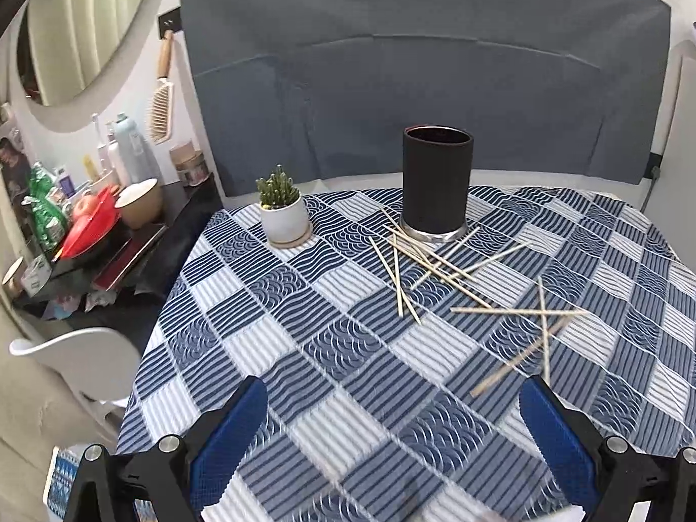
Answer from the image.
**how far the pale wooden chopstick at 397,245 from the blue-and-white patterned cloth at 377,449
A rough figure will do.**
about 31 centimeters

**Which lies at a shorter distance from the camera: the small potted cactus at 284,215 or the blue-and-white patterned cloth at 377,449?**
the blue-and-white patterned cloth

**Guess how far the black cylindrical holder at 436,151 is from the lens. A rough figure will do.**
about 39 centimeters

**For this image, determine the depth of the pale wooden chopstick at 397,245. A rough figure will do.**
about 49 centimeters

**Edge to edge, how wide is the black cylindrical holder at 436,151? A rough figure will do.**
about 10 centimeters

